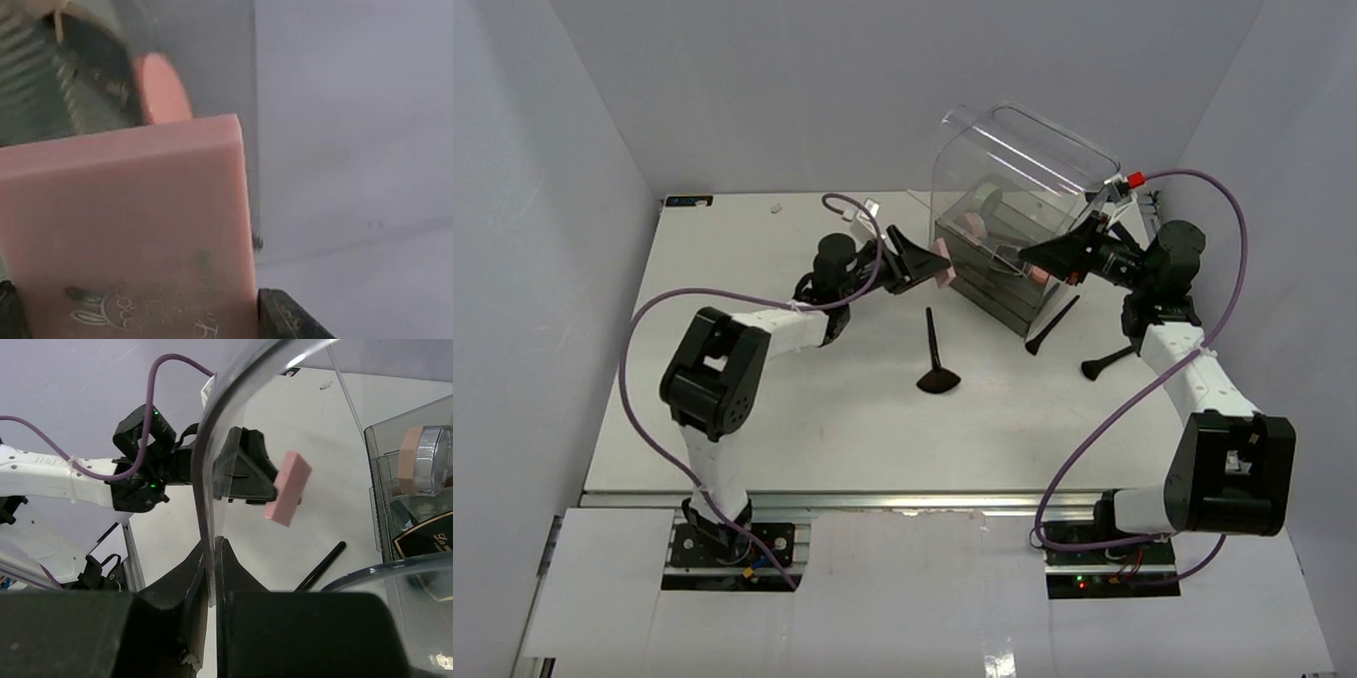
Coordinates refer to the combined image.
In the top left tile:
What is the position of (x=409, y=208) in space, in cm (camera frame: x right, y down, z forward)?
(18.7, 4.1, 67.2)

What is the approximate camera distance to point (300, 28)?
2.136 feet

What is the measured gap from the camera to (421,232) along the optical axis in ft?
2.21

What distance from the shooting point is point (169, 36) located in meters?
0.68

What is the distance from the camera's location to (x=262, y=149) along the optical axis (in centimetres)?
68.9

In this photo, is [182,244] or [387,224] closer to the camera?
[182,244]

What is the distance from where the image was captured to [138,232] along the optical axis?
126mm

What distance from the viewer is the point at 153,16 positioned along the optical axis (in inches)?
26.81

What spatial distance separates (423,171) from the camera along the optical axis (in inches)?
25.99

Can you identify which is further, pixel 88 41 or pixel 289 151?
pixel 289 151

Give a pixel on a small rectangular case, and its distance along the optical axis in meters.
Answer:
(130, 279), 0.131 meters

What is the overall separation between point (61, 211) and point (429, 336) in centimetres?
65.8

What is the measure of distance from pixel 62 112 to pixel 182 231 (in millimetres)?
95

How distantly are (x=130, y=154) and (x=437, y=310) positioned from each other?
644 millimetres

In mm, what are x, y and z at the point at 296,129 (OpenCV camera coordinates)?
(71, -41, 676)

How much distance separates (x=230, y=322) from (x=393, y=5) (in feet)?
1.79

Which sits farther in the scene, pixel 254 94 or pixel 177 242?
pixel 254 94

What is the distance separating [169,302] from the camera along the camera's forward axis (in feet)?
0.44
